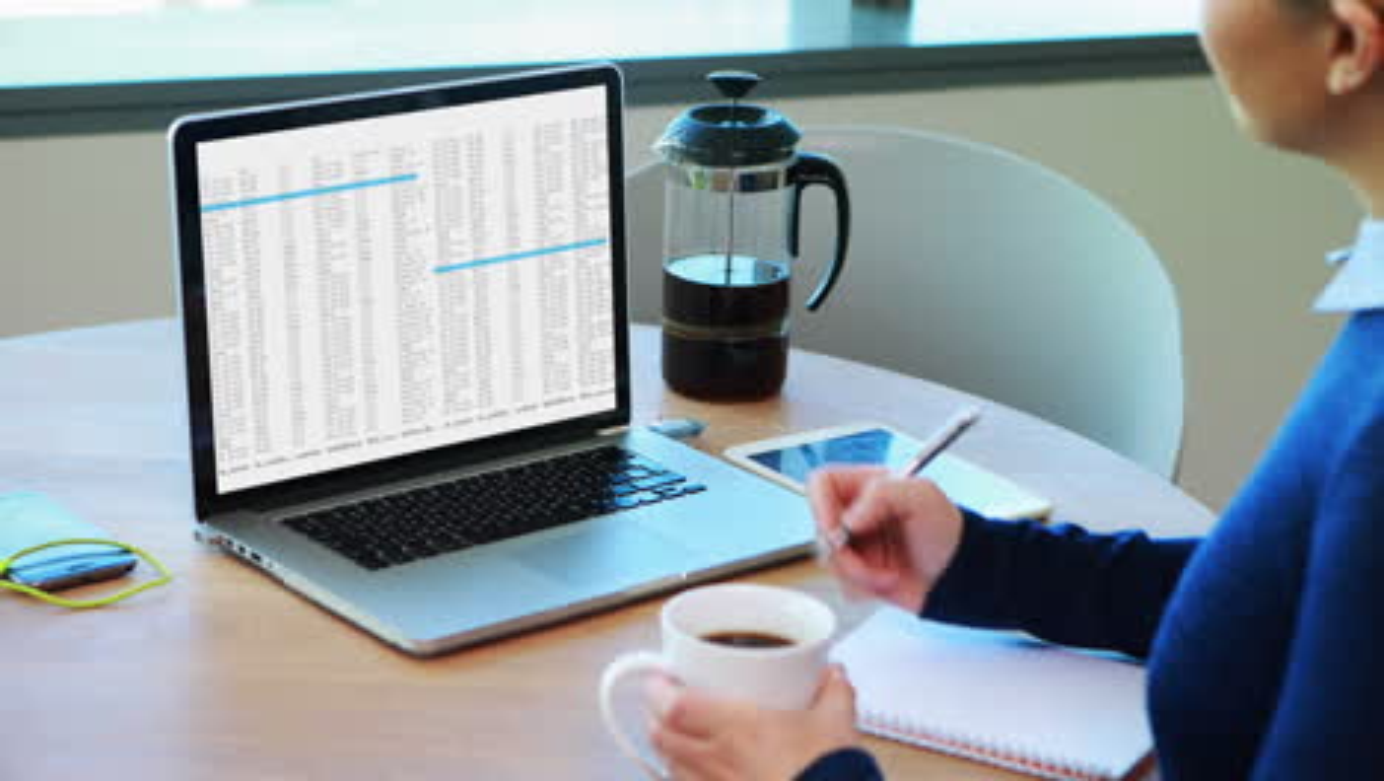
The estimated distance from the laptop near column 436, row 362 to the tablet near column 891, row 457 is thirty centimetres.
Along the camera's viewing axis, the laptop keyboard is one hundred eighty-one centimetres out.
Measured point to point, the pen near column 918, row 462 and the french press near column 734, row 244 are forty-five centimetres apart.
Looking at the pen and the tablet, the camera sits closer to the pen.
A string stretched from the laptop keyboard near column 492, row 507 to the black lid of french press near column 728, row 128 would measure thirty-four centimetres.
From the viewpoint of this photo, the laptop is one hundred eighty-six centimetres away.
The z-distance from the camera to pixel column 1083, row 664 is one hundred sixty-five centimetres.
